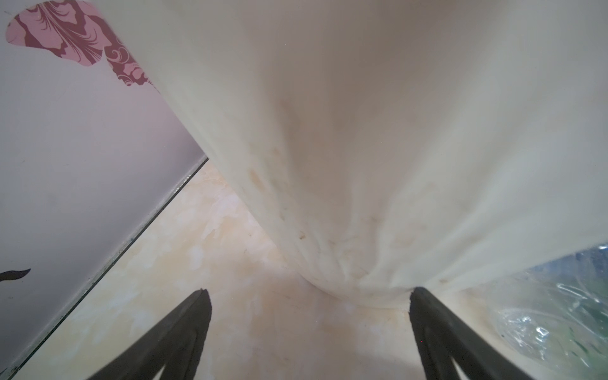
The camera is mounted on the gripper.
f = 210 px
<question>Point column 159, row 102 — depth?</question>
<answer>30.9 cm.</answer>
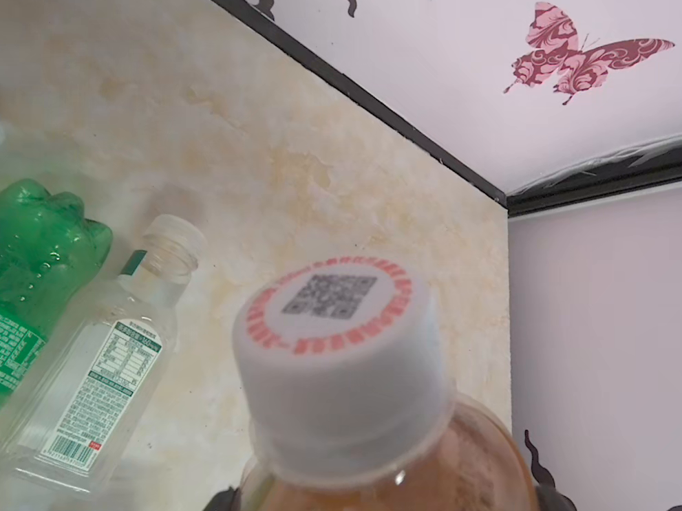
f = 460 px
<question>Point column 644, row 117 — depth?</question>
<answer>62.0 cm.</answer>
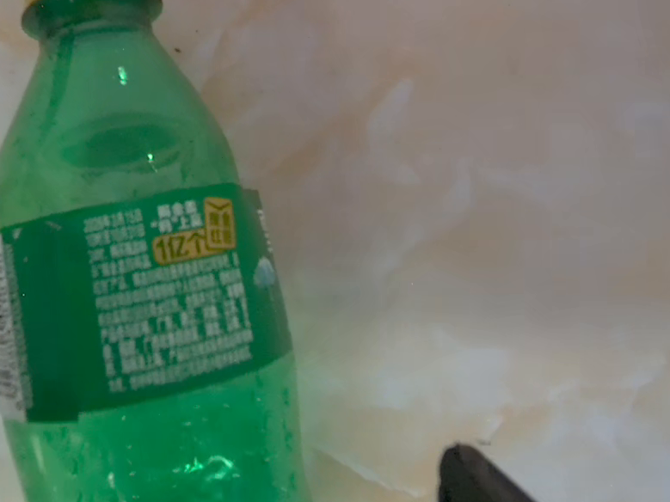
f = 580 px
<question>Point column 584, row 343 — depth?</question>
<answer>16.7 cm.</answer>
